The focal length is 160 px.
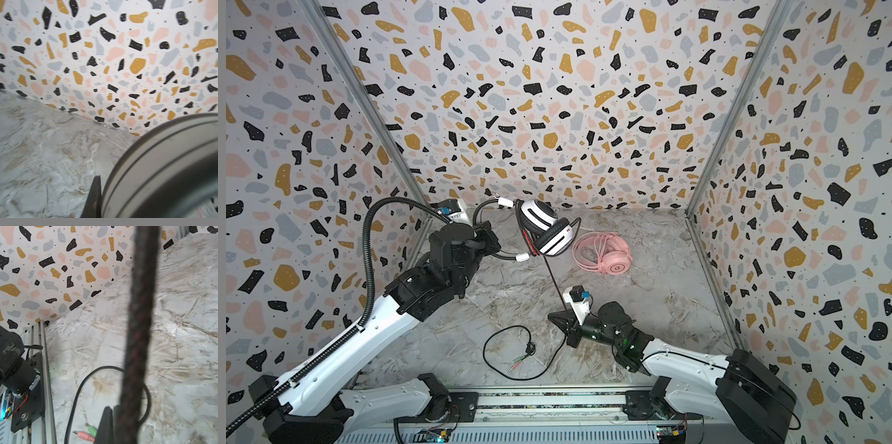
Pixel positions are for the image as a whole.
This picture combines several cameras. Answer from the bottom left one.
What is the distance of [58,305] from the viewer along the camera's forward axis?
2.231ft

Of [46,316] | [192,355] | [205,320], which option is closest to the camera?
[192,355]

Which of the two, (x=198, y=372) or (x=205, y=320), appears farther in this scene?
(x=205, y=320)

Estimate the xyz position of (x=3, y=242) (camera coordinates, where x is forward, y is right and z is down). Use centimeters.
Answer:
(52.7, -34.6, -28.5)

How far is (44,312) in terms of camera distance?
26.56 inches

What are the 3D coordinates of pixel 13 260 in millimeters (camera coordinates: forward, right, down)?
(558, -330, -242)

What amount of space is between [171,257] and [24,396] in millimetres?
611

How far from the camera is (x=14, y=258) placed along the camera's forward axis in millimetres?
556

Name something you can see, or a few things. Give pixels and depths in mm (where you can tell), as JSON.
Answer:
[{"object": "pink plug", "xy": [86, 435], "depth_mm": 277}, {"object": "black cable", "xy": [139, 307]}]

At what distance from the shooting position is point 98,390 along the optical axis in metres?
0.331

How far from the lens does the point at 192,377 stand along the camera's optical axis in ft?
0.883

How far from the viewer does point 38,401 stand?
365 mm

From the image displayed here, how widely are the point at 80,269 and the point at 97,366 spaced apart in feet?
1.393

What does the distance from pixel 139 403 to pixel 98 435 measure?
0.032 meters

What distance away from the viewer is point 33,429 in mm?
336

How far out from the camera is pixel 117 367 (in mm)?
348

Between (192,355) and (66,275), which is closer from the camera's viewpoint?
(192,355)

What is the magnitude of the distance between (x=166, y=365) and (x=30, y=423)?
11.33 inches
